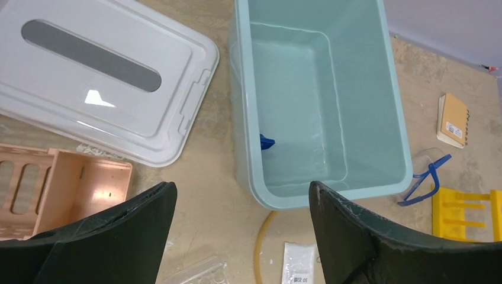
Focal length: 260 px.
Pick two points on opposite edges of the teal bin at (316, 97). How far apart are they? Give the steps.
Physical span ≈ 23.1 cm
Opposite edges: (232, 106), (400, 95)
Apparent span = √((400 − 232)² + (106 − 95)²) = 168 px
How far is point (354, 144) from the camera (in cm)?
38.9
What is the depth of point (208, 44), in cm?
39.2
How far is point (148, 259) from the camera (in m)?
0.109
